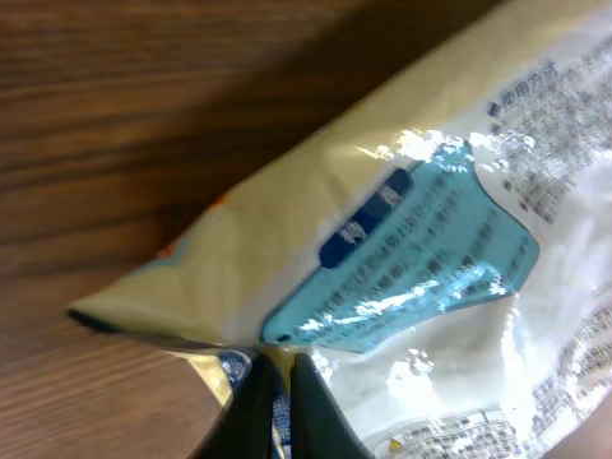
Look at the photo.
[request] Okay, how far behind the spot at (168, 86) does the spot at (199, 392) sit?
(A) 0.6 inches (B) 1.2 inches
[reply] B
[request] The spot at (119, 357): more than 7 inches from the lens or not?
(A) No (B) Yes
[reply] A
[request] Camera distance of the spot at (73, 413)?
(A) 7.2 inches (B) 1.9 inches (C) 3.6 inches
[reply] C
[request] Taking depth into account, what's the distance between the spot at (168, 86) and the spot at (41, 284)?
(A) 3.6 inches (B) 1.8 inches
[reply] B
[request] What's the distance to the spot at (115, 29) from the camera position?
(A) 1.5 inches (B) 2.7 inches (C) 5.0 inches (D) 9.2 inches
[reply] B
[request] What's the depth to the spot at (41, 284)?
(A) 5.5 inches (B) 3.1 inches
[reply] B
